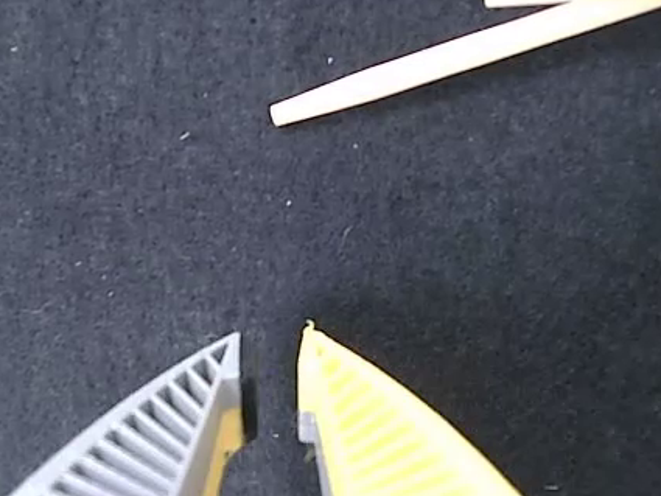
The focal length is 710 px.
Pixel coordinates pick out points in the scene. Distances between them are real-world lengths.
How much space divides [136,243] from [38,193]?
2.4 centimetres

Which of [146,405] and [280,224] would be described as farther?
[280,224]

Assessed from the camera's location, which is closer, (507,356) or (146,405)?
(146,405)

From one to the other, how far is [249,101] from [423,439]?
0.239 ft

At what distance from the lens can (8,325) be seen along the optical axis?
0.141 m

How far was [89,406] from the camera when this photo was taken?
0.138 m

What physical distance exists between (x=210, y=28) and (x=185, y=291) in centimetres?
5.1

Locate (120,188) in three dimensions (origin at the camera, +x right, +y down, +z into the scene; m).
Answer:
(-0.042, -0.012, 0.138)

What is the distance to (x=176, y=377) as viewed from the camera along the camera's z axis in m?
0.110

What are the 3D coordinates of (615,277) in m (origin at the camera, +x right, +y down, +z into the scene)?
(0.049, 0.005, 0.126)

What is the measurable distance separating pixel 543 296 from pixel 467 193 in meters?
0.022

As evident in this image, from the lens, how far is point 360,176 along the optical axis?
0.132 metres

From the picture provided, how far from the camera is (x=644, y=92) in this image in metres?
0.126

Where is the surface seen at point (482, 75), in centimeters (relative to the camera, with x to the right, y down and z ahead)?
(2.7, -3.1, 12.9)

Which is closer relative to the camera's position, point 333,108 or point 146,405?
point 146,405

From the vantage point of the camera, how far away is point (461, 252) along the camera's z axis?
0.129 m

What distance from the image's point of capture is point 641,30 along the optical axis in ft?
0.414

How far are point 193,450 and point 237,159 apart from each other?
0.197 feet

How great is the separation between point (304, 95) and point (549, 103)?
0.044m

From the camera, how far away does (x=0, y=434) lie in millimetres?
140

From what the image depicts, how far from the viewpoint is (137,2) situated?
5.47 inches
